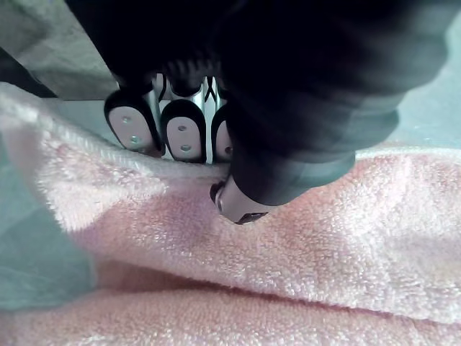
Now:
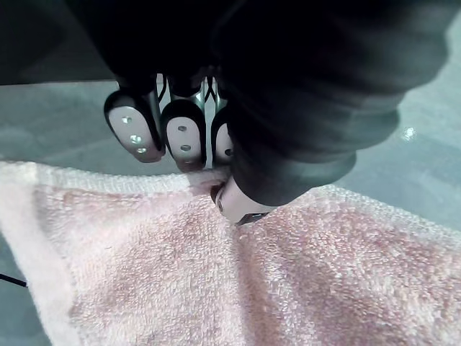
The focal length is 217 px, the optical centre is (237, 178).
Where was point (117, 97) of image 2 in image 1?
on the gripper
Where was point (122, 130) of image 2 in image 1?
on the gripper
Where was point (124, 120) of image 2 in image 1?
on the gripper
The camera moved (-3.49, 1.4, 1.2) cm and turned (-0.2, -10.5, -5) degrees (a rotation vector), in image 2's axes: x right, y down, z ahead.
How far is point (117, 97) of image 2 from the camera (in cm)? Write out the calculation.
In image 1: it moves with the camera, so can't triangulate
Depth ≈ 8.5 cm
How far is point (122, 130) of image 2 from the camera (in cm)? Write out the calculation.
In image 1: it moves with the camera, so can't triangulate
Depth ≈ 9.5 cm
